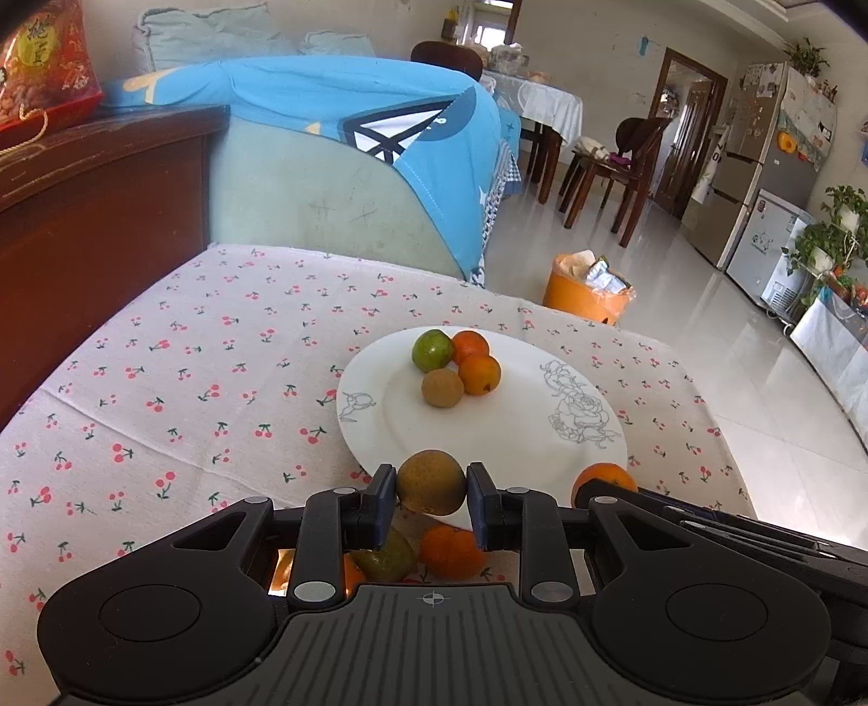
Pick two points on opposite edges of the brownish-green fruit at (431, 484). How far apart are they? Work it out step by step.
Actual size ≈ 2.4 cm
Edges: (431, 449), (431, 515)
Apparent size = 515 − 449 = 66 px
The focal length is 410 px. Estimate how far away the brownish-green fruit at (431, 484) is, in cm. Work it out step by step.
Depth = focal length × actual size / apparent size = 410 × 2.4 / 66 = 14.9 cm
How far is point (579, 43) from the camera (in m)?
3.06
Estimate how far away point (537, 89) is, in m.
1.90
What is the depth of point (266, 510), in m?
0.09
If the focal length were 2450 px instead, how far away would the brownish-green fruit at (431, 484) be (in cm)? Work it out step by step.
Depth = focal length × actual size / apparent size = 2450 × 2.4 / 66 = 89.1 cm
